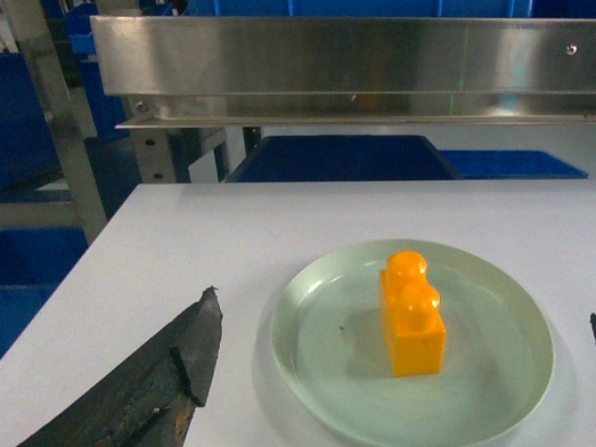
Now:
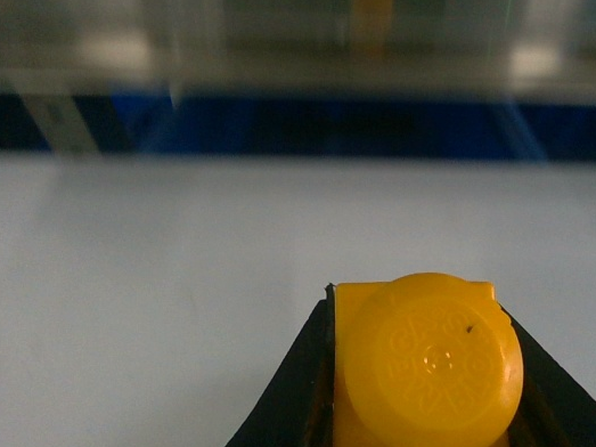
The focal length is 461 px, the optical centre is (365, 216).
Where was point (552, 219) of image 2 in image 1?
[495, 198]
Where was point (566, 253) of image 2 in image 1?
[505, 213]
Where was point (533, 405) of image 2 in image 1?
on the gripper
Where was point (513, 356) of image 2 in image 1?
on the gripper
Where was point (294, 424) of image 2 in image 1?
on the gripper
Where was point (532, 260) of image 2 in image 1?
[483, 217]
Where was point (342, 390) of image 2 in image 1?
on the gripper
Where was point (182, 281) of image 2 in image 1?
[267, 232]
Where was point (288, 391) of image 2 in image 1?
on the gripper
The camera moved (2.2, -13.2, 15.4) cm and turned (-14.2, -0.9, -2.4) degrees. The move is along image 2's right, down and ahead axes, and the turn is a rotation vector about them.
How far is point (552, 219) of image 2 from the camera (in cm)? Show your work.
In image 1: (495, 198)
Lens distortion: small
Without the rotation = (495, 198) rotated by (14.2, 0.9, 2.4) degrees = (511, 86)
Parallax in y = 86 - 219 = -133 px
Pixels from centre = 86 - 216 = -130 px
Depth = (focal length * move down - pixels from centre * move ahead) / parallax = (461 * (-13.2) - (-130) * 15.4) / (-133) = (-6085.2 - (-2002)) / (-133) = -4083.2 / (-133) = 30.7 cm
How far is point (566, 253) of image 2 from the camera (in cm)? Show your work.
In image 1: (505, 213)
Lens distortion: small
Without the rotation = (505, 213) rotated by (14.2, 0.9, 2.4) degrees = (520, 102)
Parallax in y = 102 - 253 = -151 px
Pixels from centre = 102 - 216 = -114 px
Depth = (focal length * move down - pixels from centre * move ahead) / parallax = (461 * (-13.2) - (-114) * 15.4) / (-151) = (-6085.2 - (-1755.6)) / (-151) = -4329.6 / (-151) = 28.7 cm
